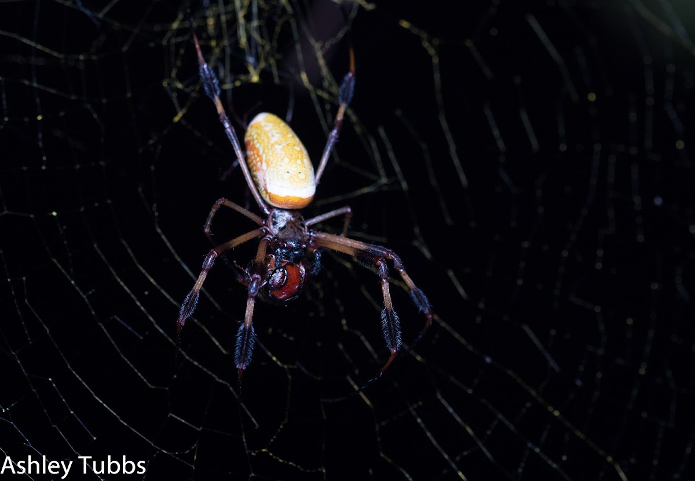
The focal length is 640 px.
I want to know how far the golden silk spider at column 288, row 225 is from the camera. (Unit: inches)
roughly 5.0 inches
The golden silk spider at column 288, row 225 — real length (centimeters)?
roughly 7.5 centimeters
